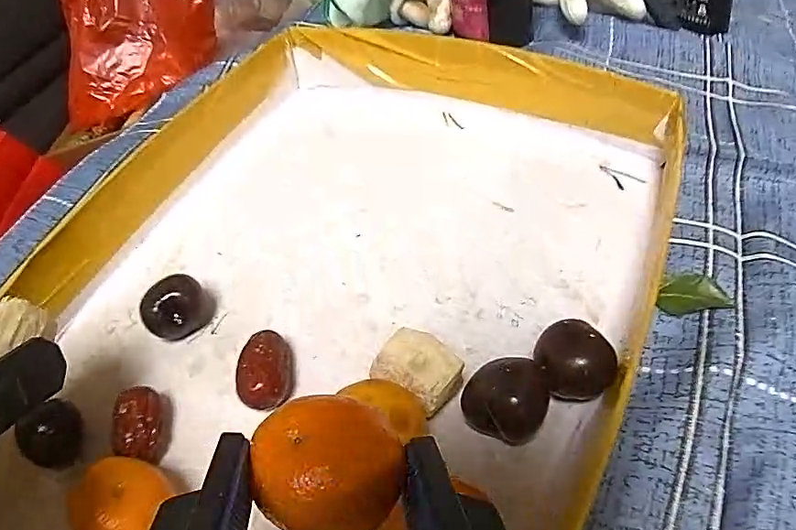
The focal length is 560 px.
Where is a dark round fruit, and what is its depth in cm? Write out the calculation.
Location: (505, 401)
Edges: (491, 436), (520, 358)
Apparent size = sqrt((520 - 491)**2 + (436 - 358)**2) = 83 px
Physical size ~ 2.6 cm
Depth = focal length * physical size / apparent size = 560 * 2.6 / 83 = 17.5 cm
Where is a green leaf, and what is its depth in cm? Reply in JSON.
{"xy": [683, 294], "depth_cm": 18.8}
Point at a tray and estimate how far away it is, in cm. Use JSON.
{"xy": [357, 186], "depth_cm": 26.4}
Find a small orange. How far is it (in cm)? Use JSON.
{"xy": [327, 463], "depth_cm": 10.5}
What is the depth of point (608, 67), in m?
0.298
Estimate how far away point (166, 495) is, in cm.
16.7
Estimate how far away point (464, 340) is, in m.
0.201
